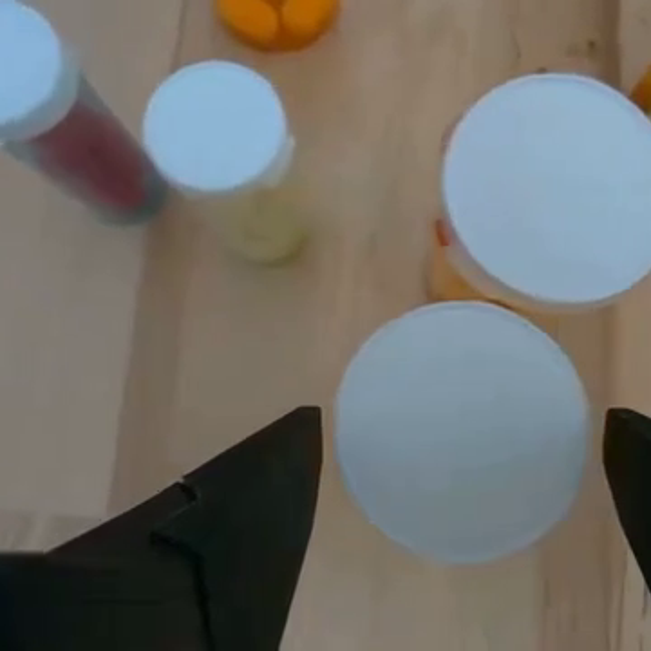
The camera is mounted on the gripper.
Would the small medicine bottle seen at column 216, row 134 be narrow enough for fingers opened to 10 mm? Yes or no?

No

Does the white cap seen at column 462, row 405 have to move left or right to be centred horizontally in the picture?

Left

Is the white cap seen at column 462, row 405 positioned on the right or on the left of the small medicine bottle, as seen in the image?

Right

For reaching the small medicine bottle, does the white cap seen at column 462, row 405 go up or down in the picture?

Up

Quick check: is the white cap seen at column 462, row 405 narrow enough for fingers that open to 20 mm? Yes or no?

No

